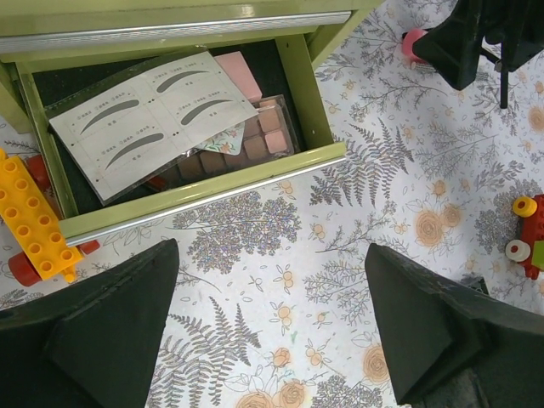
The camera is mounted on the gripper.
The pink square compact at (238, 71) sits 34.7 cm from the camera.
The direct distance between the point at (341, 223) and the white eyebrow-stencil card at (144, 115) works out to 23.0 cm.
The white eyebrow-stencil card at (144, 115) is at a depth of 30.2 cm.
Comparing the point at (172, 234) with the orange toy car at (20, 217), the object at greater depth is the point at (172, 234).
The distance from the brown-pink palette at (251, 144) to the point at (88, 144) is 13.6 cm.
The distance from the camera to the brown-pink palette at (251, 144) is 34.1 cm.
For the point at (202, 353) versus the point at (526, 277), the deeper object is the point at (526, 277).
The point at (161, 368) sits 32.5 cm from the camera.
